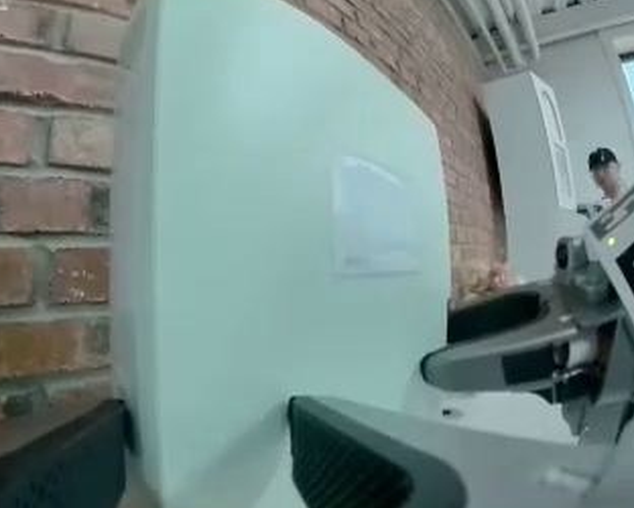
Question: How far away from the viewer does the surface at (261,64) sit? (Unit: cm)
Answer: 9.3 cm

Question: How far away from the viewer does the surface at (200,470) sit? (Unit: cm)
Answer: 7.5 cm

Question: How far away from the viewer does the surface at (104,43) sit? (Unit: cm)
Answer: 20.5 cm

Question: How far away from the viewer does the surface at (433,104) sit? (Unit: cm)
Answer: 92.2 cm

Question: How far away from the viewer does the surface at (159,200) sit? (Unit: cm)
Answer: 6.9 cm

